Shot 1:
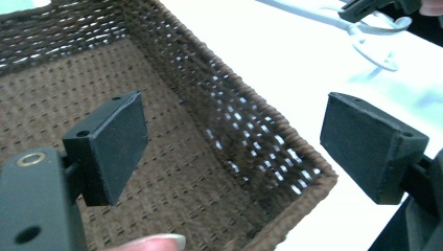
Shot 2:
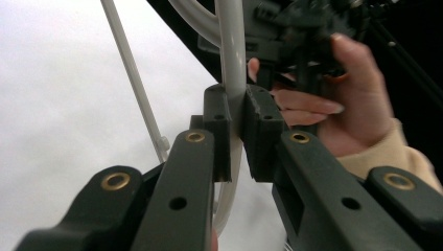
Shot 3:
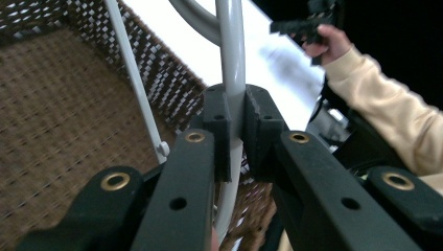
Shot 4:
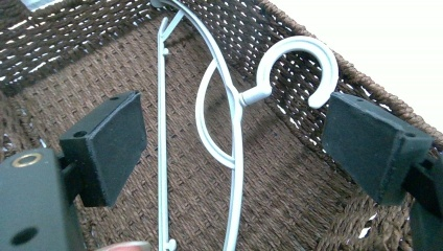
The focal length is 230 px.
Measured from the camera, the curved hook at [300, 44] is 7 inches away.
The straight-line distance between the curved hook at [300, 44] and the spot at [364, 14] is 11 inches.
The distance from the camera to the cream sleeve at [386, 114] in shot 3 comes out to 20 inches.
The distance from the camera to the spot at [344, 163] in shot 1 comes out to 4 inches.
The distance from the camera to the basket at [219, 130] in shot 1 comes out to 9 inches.
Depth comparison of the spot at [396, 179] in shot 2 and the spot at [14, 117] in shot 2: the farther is the spot at [14, 117] in shot 2.
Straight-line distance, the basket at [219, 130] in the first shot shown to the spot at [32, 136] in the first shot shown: 8 inches.
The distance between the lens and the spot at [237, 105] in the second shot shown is 4 inches.
